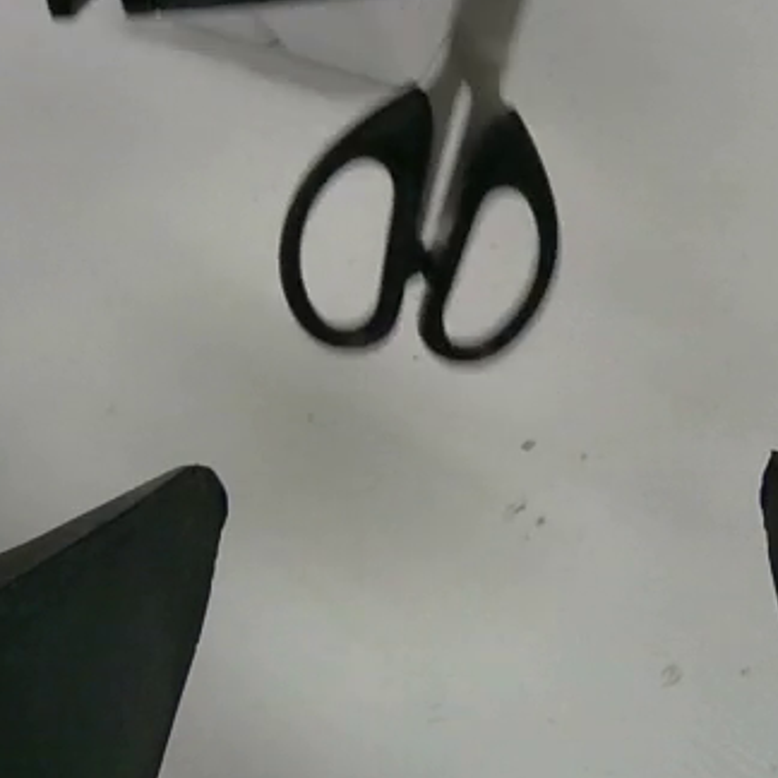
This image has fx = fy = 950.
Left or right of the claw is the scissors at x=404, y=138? left
